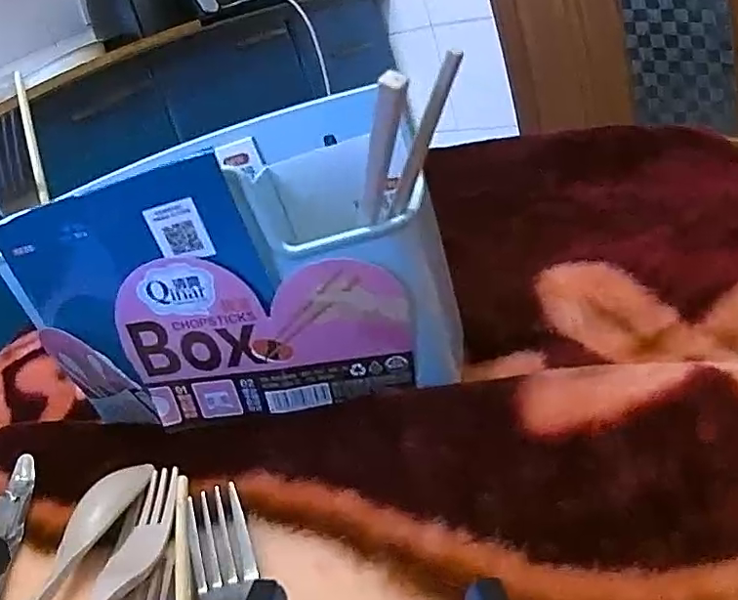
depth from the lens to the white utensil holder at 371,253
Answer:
about 20.7 cm
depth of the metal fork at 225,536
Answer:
about 18.1 cm
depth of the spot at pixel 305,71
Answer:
about 121.7 cm
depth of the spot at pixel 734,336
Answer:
about 22.7 cm
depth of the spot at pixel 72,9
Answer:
about 124.2 cm
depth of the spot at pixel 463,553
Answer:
about 15.7 cm
